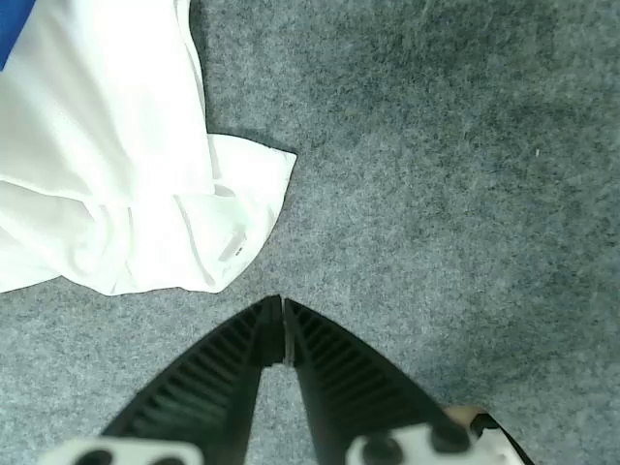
[request] how far is the loose white shirt @ column 106, row 174 from the spot at column 544, row 149 in real life
[reply] Roughly 19.4 cm.
[request] Not the pixel distance, the real one: how far is the spot at column 496, row 348 from the spot at column 296, row 327?
[reply] Somewhere around 15.6 cm.
[request] I want to know how far the spot at column 319, row 329 is from the spot at column 176, row 413.
[reply] That's roughly 4.5 cm.
[request] I'd like the distance from the camera to the loose white shirt @ column 106, row 174.
[reply] Maybe 18.3 cm.
[request] depth of the spot at column 544, row 149 relative to the spot at column 296, row 327, how much more
[reply] Roughly 8.1 cm farther from the camera.
